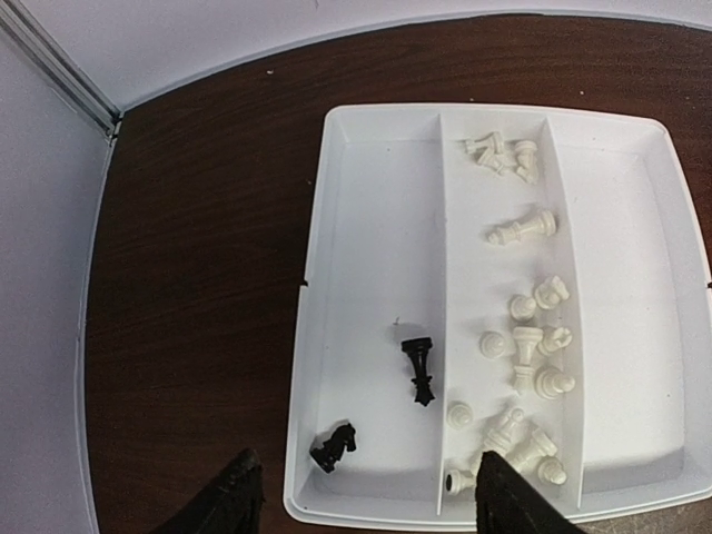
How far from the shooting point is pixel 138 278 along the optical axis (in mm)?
285

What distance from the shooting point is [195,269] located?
27.7 centimetres

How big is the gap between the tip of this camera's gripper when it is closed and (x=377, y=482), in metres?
0.135

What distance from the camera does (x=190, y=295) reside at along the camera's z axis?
270mm

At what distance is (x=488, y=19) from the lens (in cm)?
33.1

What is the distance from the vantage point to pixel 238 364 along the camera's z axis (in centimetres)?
24.7

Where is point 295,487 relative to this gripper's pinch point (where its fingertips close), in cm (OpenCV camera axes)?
(-4.0, 6.2, 8.7)

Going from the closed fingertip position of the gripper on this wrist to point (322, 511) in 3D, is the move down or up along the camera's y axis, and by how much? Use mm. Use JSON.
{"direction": "down", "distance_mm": 74}

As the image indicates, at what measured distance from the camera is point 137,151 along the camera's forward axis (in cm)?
33.9

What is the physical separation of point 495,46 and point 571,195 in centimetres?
18.5

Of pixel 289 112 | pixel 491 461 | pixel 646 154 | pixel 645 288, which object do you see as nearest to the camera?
pixel 491 461

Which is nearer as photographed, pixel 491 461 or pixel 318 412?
pixel 491 461

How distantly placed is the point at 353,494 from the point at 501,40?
0.421m

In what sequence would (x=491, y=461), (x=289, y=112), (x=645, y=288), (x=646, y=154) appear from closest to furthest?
1. (x=491, y=461)
2. (x=645, y=288)
3. (x=646, y=154)
4. (x=289, y=112)

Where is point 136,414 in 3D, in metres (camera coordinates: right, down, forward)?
(-0.183, 0.109, 0.246)

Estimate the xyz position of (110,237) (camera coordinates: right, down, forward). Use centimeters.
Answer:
(-24.9, -3.9, 30.6)

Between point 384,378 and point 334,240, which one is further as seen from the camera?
point 334,240

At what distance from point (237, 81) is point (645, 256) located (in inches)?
16.27

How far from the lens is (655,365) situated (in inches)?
7.86

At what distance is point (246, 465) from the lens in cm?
8.3

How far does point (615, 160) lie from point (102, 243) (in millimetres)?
473

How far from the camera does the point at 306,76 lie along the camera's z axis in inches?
13.04

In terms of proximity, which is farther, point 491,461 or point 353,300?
point 353,300

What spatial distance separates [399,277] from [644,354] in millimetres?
182

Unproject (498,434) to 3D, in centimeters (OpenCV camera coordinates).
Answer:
(7.8, 9.2, 19.8)

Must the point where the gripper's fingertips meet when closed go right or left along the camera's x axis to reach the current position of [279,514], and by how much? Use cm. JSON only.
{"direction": "left", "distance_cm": 5.8}

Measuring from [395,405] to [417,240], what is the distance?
11.0 centimetres
